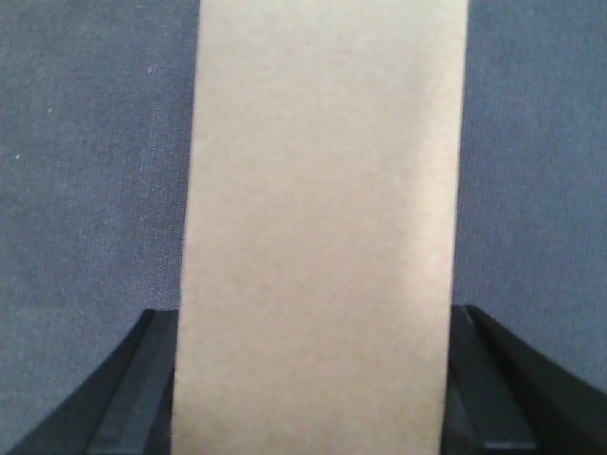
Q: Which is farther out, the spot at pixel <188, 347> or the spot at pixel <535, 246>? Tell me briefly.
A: The spot at pixel <535, 246> is further.
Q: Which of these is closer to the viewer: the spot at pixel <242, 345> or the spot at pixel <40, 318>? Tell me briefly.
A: The spot at pixel <242, 345>, I think.
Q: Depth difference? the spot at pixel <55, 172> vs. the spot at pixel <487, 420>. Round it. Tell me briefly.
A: Roughly 7 in.
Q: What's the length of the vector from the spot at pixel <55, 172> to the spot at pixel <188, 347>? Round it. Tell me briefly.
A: 8 in or so.
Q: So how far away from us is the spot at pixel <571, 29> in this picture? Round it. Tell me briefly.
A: 9 in from the camera.
